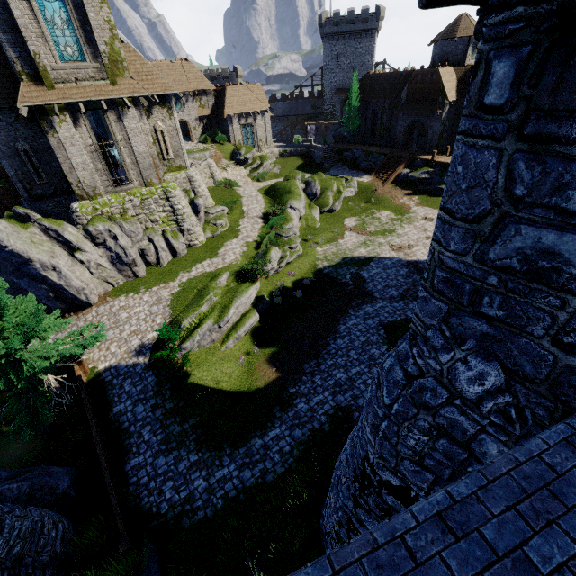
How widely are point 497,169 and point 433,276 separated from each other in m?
1.46

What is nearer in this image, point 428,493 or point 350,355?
point 428,493

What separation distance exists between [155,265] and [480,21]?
22.5m

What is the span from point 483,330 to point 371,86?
172ft

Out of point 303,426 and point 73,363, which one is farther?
point 73,363

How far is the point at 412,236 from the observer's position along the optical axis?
91.6 ft

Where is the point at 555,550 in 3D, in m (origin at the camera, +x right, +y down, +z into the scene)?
(1.97, 1.93, 2.12)

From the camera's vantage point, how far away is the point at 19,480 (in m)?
10.8

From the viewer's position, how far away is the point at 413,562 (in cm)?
212

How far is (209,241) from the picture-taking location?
2506 cm

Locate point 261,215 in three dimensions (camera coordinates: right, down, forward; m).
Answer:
(-2.66, -7.26, 28.88)

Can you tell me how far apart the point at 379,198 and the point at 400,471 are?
34.6 metres

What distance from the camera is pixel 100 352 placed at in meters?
16.5

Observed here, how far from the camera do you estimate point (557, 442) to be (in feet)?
8.93

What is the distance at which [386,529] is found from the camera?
2.28 metres

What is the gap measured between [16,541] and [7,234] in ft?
50.2

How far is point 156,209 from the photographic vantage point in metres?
22.2

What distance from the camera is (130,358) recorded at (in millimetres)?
15992

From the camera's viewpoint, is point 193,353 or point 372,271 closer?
point 193,353

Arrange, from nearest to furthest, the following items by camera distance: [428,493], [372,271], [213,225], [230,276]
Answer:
[428,493] → [230,276] → [372,271] → [213,225]

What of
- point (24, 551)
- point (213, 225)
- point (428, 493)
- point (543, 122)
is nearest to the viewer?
point (543, 122)

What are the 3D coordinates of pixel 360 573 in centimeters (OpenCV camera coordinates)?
(53, 208, 209)

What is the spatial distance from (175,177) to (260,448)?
2251 centimetres
